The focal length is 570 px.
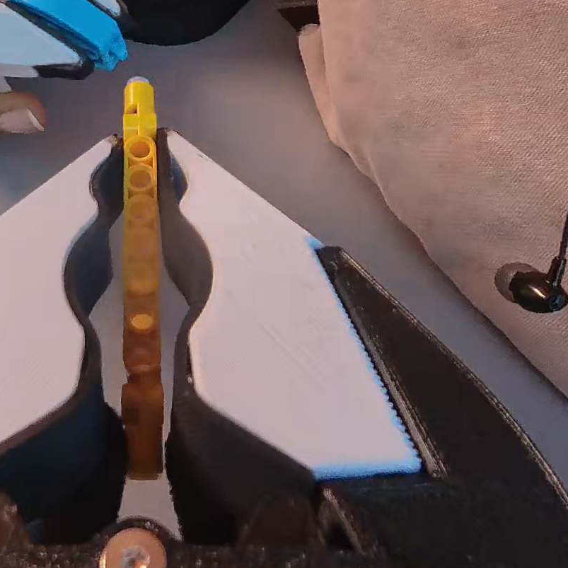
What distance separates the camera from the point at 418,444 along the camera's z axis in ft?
0.249

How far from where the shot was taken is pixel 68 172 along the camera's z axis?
0.357 ft

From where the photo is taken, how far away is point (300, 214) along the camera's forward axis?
0.893 ft

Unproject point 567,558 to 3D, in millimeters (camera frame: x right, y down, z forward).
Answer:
(26, 26, 69)

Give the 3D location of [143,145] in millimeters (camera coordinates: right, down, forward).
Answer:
(-33, -33, 126)

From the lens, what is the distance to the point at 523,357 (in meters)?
0.256

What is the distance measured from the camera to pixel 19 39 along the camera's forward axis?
0.415ft

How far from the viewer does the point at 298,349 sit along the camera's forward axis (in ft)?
0.274

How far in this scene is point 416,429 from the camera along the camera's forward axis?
0.253 ft

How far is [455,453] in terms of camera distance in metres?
0.076

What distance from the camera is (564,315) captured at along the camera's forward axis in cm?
23.0

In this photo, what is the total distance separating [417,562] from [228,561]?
2.0 centimetres

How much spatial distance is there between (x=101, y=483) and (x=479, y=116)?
0.180 meters

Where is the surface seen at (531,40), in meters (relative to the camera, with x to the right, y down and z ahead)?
(0.077, -0.080, 0.197)
